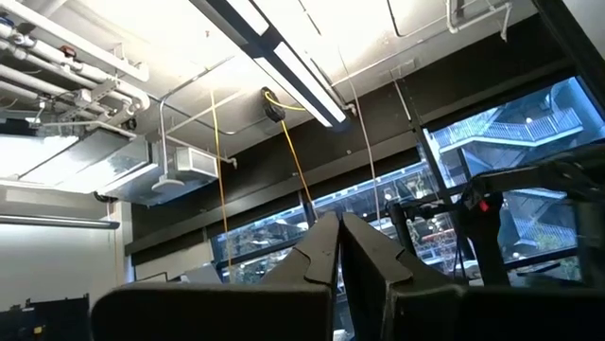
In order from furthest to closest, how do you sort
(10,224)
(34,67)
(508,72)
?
(10,224) > (508,72) > (34,67)

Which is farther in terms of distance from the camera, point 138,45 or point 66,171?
point 66,171

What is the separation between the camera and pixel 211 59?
2.38m

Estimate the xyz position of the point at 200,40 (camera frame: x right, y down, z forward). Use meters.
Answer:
(-0.751, -0.962, 2.192)

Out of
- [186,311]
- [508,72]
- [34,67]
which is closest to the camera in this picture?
[186,311]

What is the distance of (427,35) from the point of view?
2577mm

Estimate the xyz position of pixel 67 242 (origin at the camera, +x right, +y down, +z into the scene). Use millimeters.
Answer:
(-2770, 802, 3530)

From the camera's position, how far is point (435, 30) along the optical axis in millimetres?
2543

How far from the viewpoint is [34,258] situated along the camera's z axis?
3.27 meters

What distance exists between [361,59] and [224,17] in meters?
1.63

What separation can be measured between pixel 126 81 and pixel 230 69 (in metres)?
0.81

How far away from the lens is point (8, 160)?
9.011ft

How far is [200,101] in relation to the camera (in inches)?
109.94

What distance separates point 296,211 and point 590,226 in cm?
301.3

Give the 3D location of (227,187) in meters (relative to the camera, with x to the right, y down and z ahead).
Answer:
(-0.912, 0.153, 3.588)

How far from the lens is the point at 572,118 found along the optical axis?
2614mm

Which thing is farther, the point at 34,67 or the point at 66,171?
the point at 66,171

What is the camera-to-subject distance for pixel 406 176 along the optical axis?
2998 millimetres

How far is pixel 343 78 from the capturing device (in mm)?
2835

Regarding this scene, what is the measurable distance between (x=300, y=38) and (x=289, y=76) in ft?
2.41

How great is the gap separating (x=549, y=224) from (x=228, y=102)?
10.102 ft

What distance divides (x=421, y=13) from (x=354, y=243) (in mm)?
2763

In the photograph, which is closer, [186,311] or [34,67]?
[186,311]
